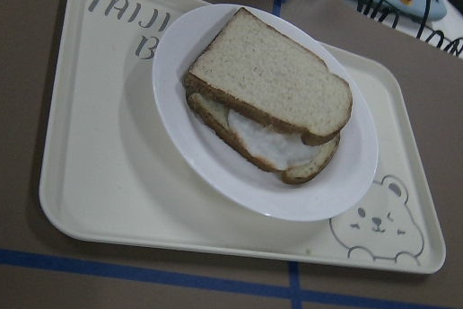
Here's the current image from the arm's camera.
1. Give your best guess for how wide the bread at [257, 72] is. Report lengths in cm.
13.4 centimeters
